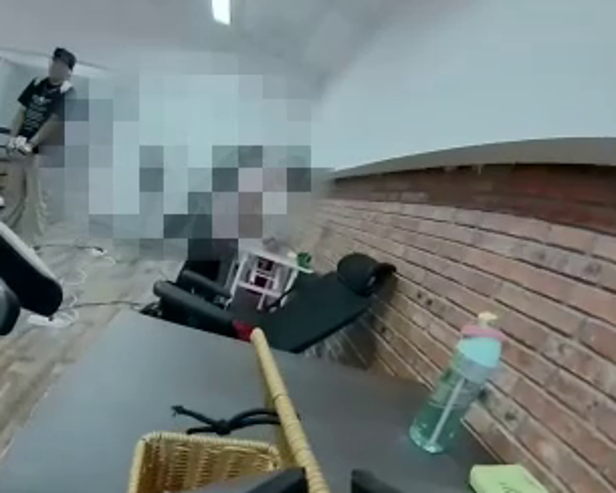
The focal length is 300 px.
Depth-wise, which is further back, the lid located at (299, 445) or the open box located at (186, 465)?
In terms of distance to the camera, between the lid located at (299, 445) and the open box located at (186, 465) the larger belongs to the open box.
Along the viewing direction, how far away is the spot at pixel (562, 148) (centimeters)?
From the viewpoint of this photo, the spot at pixel (562, 148) is 56.2 centimeters away.
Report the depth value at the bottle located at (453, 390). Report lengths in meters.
The bottle located at (453, 390) lies at roughly 0.459 meters from the camera.
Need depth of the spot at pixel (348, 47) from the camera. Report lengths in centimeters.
The z-distance from the camera to the spot at pixel (348, 47) is 348.8 centimeters.
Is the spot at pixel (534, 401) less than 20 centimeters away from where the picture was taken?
no
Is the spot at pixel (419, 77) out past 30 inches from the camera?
yes
